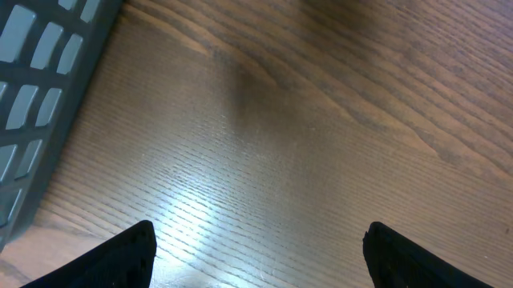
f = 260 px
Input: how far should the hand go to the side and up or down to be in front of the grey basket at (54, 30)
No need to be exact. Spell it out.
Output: Left one hundred ten millimetres / up sixty-six millimetres.
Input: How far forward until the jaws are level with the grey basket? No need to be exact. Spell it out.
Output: Eighty-two millimetres.
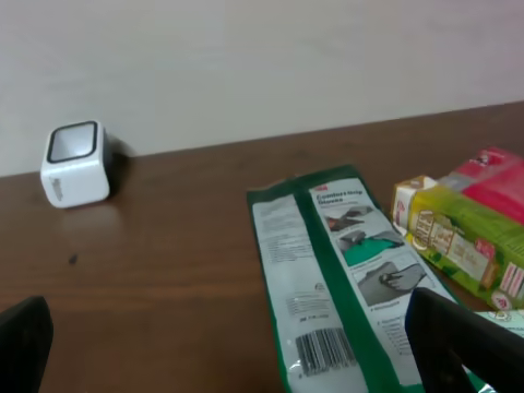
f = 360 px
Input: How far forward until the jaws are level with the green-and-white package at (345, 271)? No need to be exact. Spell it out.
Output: One hundred eighty-one millimetres.
